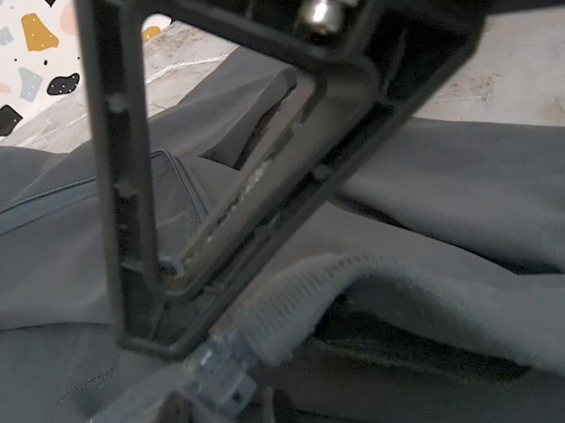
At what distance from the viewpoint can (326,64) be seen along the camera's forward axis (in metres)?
0.075

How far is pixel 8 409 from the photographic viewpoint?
29.1 centimetres

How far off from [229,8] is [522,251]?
205 millimetres

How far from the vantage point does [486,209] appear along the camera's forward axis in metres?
0.251

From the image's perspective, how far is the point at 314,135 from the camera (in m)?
0.083

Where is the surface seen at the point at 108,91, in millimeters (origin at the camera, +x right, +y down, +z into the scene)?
(-28, -17, 70)

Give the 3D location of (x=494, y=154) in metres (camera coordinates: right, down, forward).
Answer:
(0.115, -0.031, 0.277)

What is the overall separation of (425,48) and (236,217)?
42 mm

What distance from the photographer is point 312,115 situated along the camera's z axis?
0.293 feet

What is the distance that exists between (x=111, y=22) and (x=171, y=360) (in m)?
0.060

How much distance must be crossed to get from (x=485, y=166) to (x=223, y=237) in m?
0.225

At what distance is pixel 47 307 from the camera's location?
278 millimetres

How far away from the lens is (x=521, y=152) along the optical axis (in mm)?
270

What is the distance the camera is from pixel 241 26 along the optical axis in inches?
2.77

